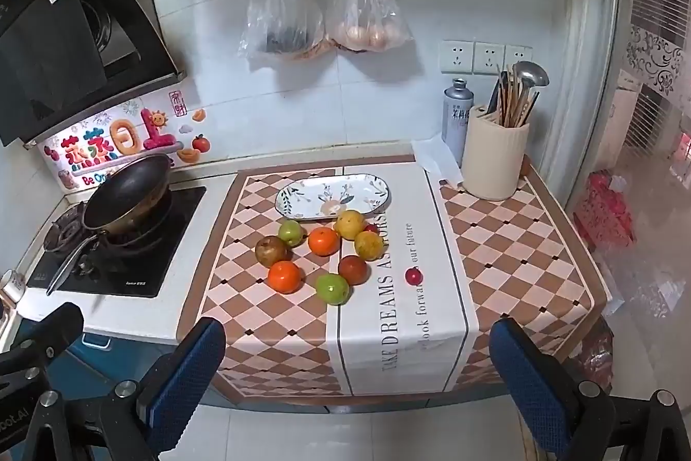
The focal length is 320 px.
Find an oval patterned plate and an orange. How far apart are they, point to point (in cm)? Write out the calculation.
Oval patterned plate: pixel (316, 198), depth ≈ 80.2 cm
Orange: pixel (285, 277), depth ≈ 59.2 cm
Offset in the image plane ≈ 17.3 cm
Depth offset = 80.2 - 59.2 = 21.0 cm
Straight-line distance = √(offset in the image plane² + depth offset²) = √(17.3² + 21.0²) = 27.2 cm
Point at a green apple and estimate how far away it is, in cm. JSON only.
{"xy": [291, 233], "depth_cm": 68.2}
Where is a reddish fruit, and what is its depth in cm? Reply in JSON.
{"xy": [414, 277], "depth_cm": 59.9}
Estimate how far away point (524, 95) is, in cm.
59.3
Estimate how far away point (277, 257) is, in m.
0.64
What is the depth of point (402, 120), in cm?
85.7
